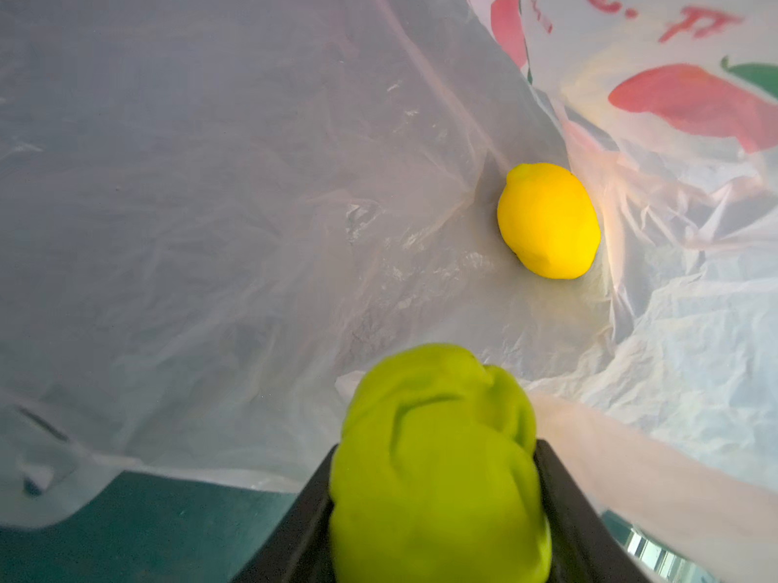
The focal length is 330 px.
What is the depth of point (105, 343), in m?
0.16
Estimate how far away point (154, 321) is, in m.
0.16
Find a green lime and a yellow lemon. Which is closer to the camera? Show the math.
Green lime: at (436, 468), depth ≈ 7.3 cm
Yellow lemon: at (549, 221), depth ≈ 22.7 cm
Compare the depths: 7.3 < 22.7
Closer to the camera: green lime
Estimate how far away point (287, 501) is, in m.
0.18
